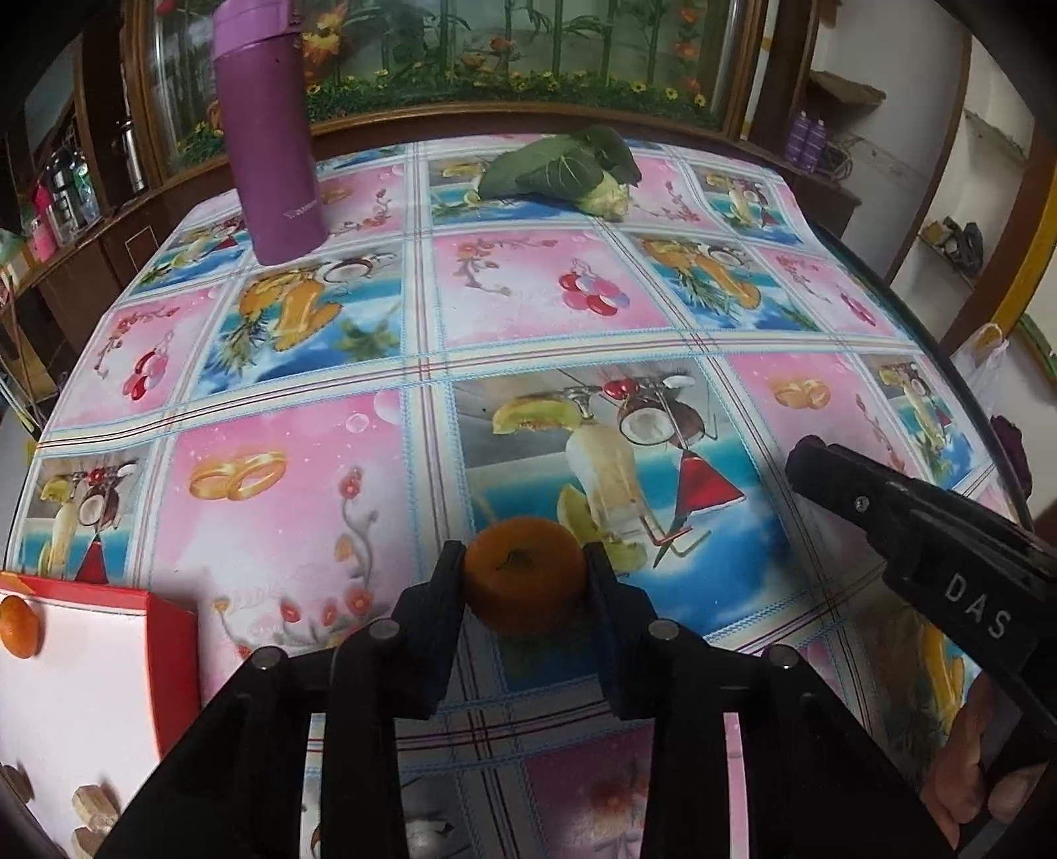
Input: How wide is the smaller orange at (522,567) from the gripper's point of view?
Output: 3.3 cm
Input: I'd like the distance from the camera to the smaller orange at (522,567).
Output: 10.2 cm
